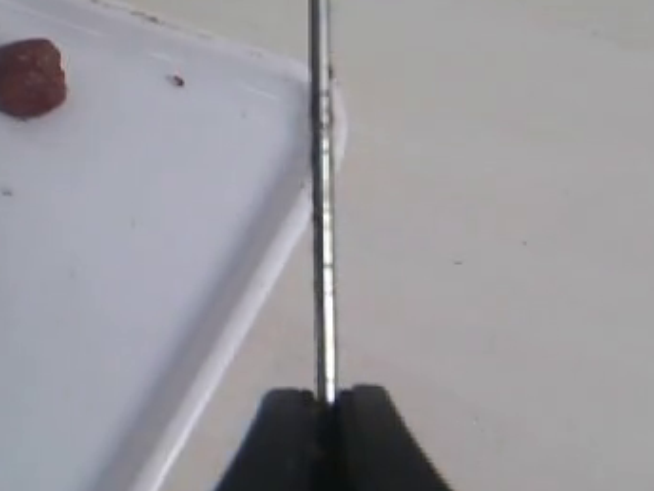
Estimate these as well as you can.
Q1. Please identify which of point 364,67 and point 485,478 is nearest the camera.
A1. point 485,478

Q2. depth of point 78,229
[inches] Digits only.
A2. 11.9

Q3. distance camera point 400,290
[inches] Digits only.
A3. 11.1

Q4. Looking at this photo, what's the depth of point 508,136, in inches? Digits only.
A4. 11.8

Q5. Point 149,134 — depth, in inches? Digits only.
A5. 12.4

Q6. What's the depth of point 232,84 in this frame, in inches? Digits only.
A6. 12.6

